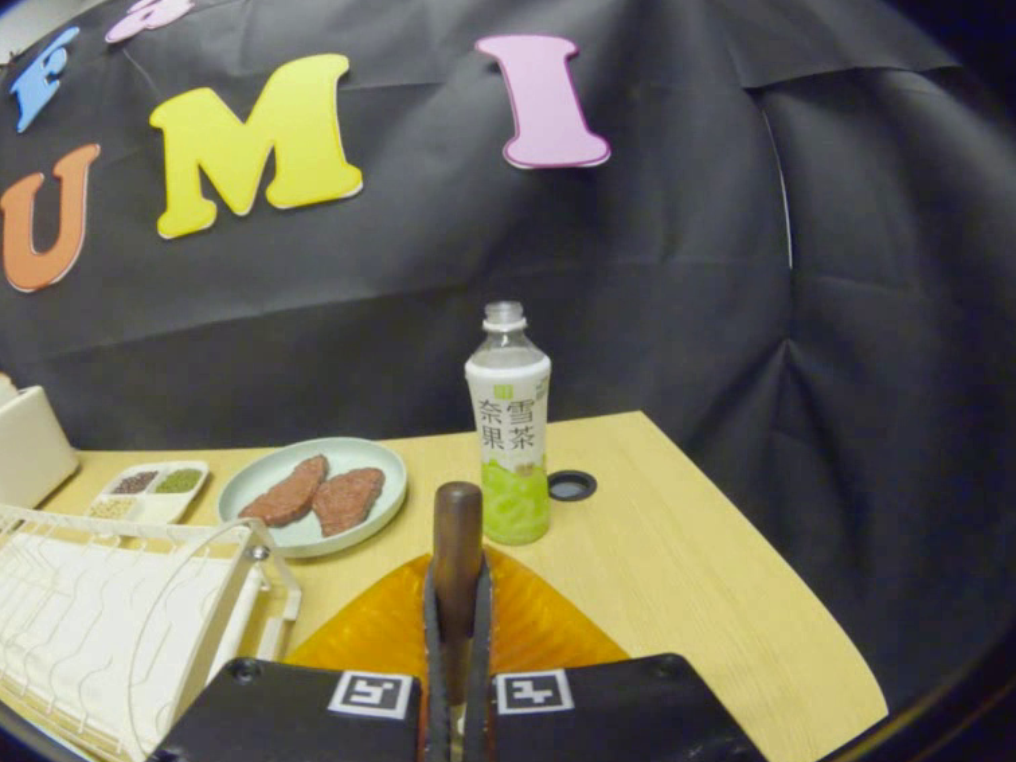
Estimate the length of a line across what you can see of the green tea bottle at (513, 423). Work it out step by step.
Real span ≈ 4.9 cm
Edge pixels: (475, 423), (546, 423)
Span in the image = 546 − 475 = 71 px
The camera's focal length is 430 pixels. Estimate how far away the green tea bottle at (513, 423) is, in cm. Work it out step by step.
Distance = focal length × real span / span in the image = 430 × 4.9 / 71 = 29.7 cm
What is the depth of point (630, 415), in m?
0.57
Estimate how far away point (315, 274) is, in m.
0.58
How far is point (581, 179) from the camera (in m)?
0.55
